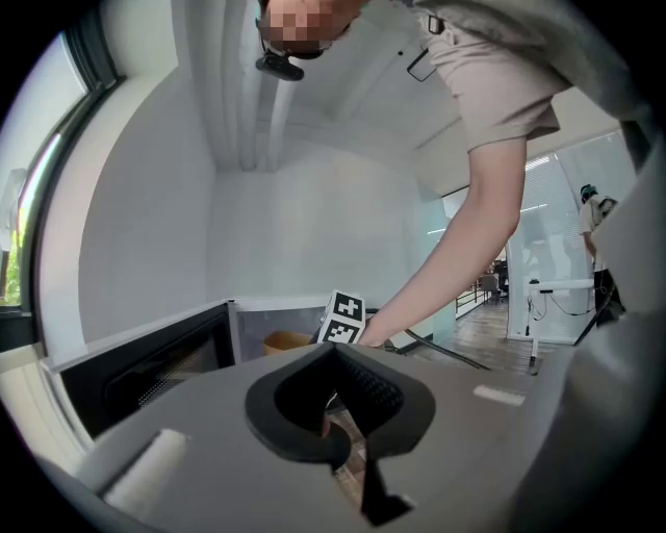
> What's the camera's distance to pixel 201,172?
It's about 72.8 cm away.
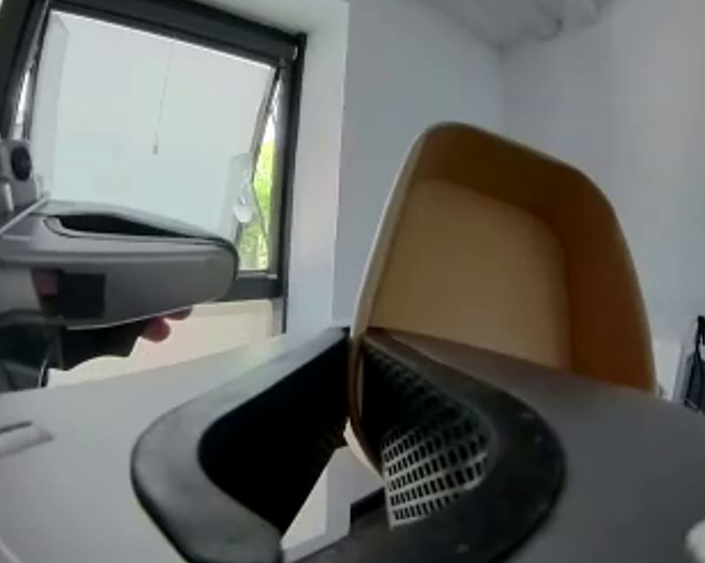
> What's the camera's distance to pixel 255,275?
It's about 116.3 cm away.
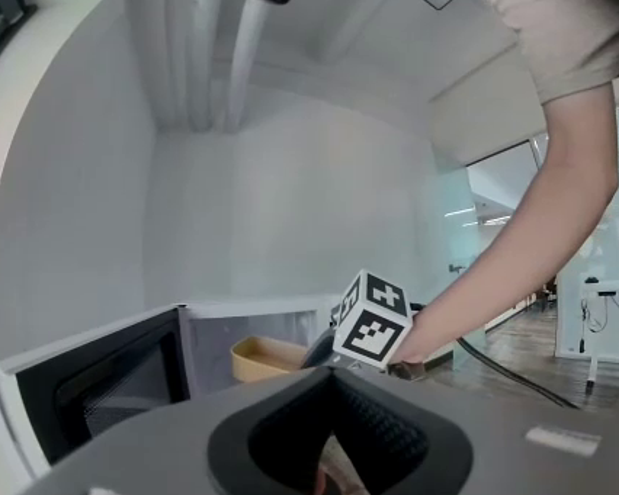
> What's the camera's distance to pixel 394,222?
It's about 162.2 cm away.
